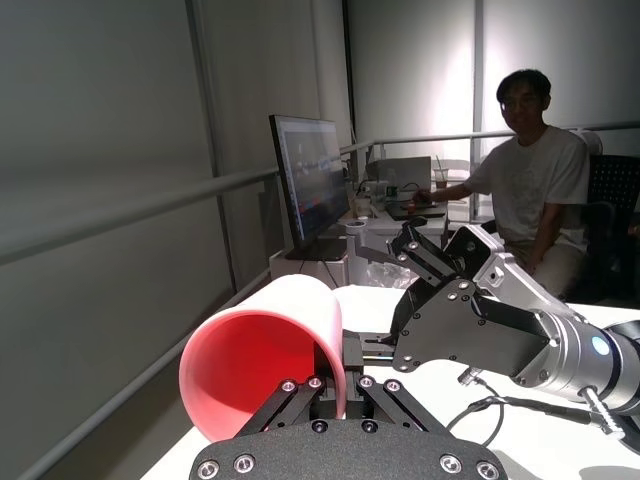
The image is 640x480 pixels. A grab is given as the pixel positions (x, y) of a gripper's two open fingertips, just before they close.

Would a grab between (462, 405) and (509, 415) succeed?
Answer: Yes

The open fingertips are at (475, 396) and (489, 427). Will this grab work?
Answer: No

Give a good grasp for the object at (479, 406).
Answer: [[446, 410], [499, 405]]

